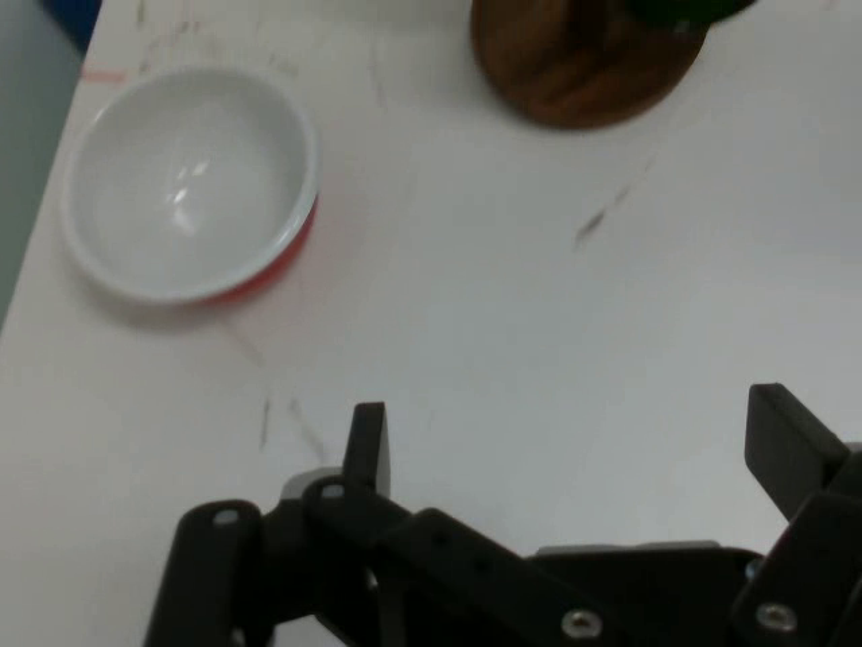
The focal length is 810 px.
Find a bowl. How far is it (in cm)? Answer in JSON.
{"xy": [190, 181], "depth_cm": 49.8}
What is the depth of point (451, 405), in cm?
44.6
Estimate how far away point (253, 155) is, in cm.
49.7
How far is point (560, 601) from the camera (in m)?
0.10
